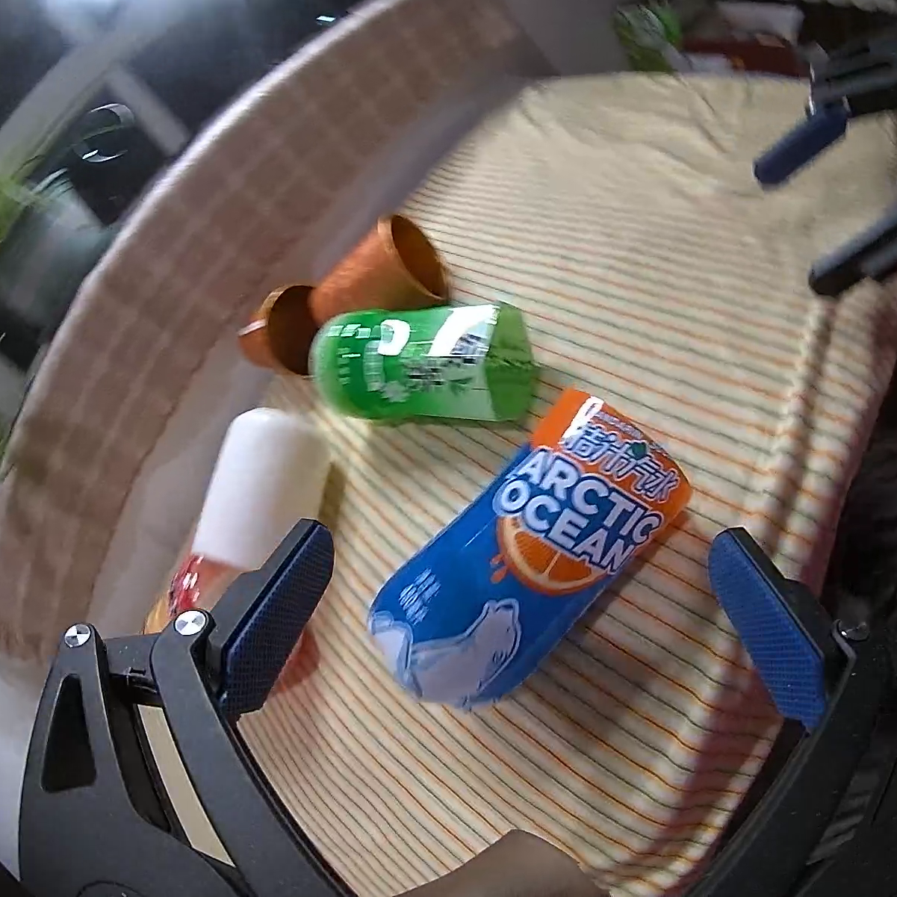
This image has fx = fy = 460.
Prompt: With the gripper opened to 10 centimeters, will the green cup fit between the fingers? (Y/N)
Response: Y.

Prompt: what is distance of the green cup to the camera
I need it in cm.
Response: 21.2 centimeters.

